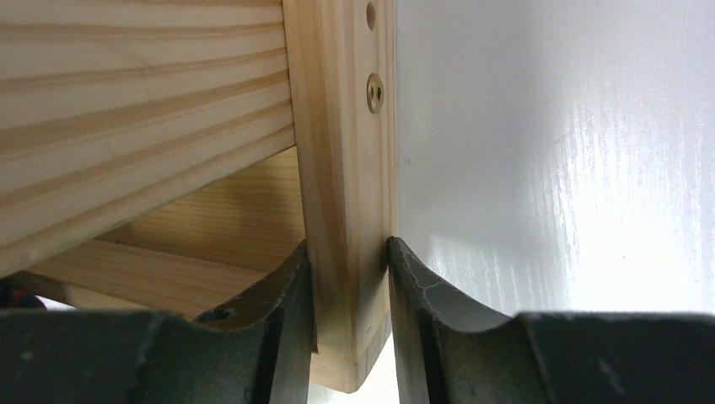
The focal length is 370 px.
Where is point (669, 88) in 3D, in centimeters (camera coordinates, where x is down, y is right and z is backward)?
(-3.6, 9.8, -11.3)

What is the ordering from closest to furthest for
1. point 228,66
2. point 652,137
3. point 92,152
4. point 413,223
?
point 92,152, point 228,66, point 652,137, point 413,223

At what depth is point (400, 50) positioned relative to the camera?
0.14 meters

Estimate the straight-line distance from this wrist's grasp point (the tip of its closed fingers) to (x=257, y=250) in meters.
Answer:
0.06

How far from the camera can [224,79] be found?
88 mm

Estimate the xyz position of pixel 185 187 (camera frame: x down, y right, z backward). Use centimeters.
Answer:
(-0.4, -3.8, -8.2)

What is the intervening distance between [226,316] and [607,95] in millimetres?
132

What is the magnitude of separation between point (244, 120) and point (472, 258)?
0.11 m

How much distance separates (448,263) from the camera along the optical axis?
0.523 ft

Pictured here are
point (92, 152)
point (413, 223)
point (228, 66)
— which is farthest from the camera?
point (413, 223)

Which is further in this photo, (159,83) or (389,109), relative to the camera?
(389,109)

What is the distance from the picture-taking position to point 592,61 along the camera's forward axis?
118mm

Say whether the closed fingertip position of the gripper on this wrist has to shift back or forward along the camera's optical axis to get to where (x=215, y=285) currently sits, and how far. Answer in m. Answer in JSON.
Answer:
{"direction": "forward", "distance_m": 0.028}

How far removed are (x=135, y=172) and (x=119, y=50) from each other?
2.3 cm

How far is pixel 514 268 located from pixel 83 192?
0.14m

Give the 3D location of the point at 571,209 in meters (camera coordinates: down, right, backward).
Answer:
(0.002, 0.079, -0.134)

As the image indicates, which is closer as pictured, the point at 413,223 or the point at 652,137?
the point at 652,137

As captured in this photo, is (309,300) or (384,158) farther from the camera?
(384,158)

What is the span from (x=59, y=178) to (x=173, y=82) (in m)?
0.03

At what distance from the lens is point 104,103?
66mm

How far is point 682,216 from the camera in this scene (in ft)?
0.40

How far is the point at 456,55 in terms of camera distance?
0.437ft

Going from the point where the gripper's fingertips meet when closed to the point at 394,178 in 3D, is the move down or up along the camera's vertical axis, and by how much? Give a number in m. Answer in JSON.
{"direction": "up", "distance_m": 0.026}

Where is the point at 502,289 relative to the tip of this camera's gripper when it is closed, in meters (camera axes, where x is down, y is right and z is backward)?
(0.020, 0.063, -0.004)

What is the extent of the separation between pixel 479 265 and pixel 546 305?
3.1cm

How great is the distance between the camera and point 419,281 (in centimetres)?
9.6

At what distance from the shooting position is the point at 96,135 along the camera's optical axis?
0.216ft
